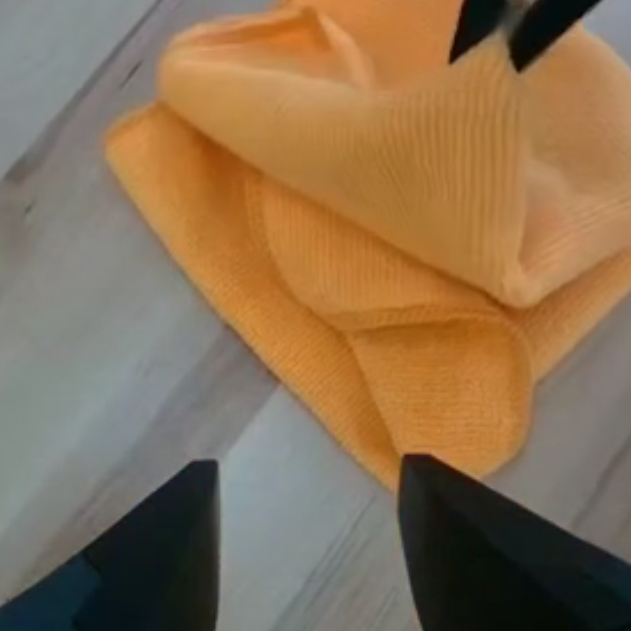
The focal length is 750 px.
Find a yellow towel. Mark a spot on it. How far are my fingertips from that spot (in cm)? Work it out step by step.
Where the fingertips would meet: pixel (305, 491), depth: about 11.0 cm
Yellow towel: pixel (416, 207), depth: about 20.2 cm
Forward = object depth - fingertip depth = 20.2 - 11.0 = 9.2 cm
Right of the fingertips: about 3.9 cm
Down from the fingertips: about -6.1 cm
Total distance = sqrt(forward^2 + right^2 + down^2) = sqrt(9.2^2 + 3.9^2 + (-6.1)^2) = 11.7 cm
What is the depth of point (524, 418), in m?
0.222
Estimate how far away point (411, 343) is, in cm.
22.8
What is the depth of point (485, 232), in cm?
19.7
